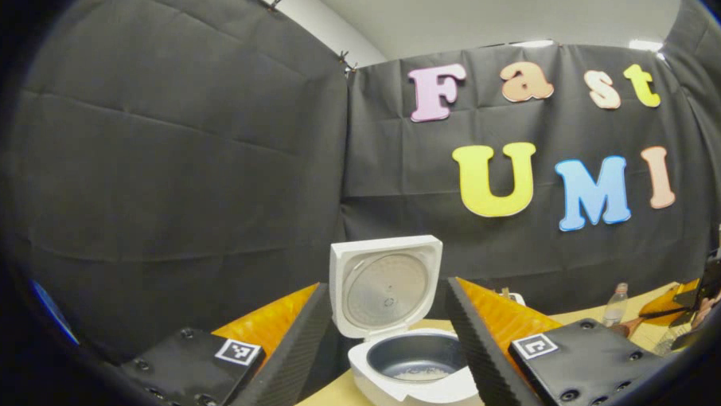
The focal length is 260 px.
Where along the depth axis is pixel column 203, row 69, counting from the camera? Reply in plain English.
Looks like 60.4 centimeters.
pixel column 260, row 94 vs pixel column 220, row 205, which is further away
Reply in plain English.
Pixel column 260, row 94, it's more distant.
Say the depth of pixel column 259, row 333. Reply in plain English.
The camera is 9.5 centimeters from pixel column 259, row 333.
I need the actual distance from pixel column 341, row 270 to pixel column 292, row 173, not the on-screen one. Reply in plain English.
My estimate is 67.7 centimeters.
